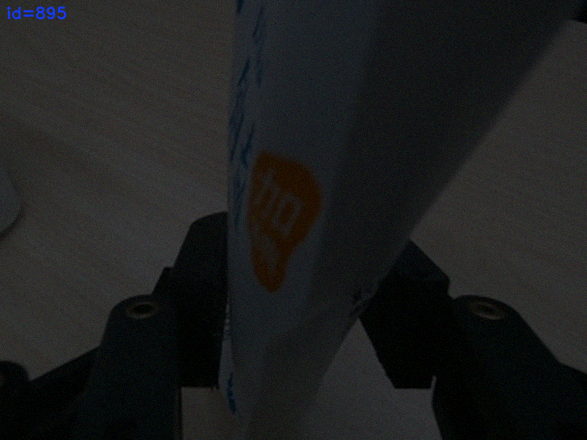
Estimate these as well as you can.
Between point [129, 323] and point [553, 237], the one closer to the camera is point [129, 323].
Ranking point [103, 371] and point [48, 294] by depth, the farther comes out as point [48, 294].
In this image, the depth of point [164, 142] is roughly 217 mm.
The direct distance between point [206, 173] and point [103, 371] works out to 161 mm.
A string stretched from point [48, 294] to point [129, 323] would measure 113 mm.
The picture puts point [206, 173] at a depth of 206 mm.
